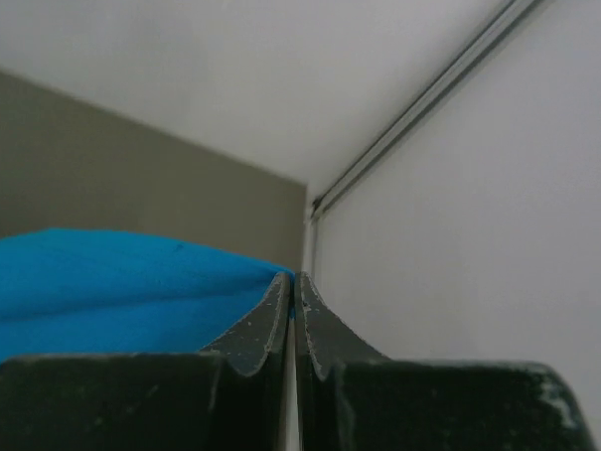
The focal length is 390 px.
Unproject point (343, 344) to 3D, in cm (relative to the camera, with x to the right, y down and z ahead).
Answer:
(0.9, 2.5, 8.2)

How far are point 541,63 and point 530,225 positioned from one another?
18.4 centimetres

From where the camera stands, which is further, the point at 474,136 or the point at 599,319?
the point at 474,136

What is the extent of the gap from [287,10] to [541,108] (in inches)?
12.27

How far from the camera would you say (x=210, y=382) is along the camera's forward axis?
3.2cm

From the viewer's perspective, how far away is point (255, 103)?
1.974 feet

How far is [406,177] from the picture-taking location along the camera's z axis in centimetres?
56.7

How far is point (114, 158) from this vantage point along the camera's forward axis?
0.595 m

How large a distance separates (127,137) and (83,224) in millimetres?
167

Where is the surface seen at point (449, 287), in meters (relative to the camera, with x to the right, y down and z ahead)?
(0.163, 0.068, 0.424)

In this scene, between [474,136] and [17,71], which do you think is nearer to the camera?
[474,136]

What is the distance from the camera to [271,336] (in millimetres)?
87

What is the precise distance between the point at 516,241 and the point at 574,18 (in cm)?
23.9

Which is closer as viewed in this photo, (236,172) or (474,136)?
(474,136)

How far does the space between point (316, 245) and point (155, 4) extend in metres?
0.457

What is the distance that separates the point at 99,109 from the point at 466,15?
1.796 feet

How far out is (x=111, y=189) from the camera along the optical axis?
0.571 metres

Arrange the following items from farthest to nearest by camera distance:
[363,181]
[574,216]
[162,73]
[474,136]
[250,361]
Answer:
[363,181]
[162,73]
[474,136]
[574,216]
[250,361]

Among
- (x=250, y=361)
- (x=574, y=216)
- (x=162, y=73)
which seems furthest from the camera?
(x=162, y=73)

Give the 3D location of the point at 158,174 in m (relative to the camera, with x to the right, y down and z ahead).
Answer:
(-0.225, -0.081, 0.617)

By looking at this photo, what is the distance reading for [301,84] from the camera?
0.567m

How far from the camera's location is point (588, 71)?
14.09 inches

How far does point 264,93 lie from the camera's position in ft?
1.923
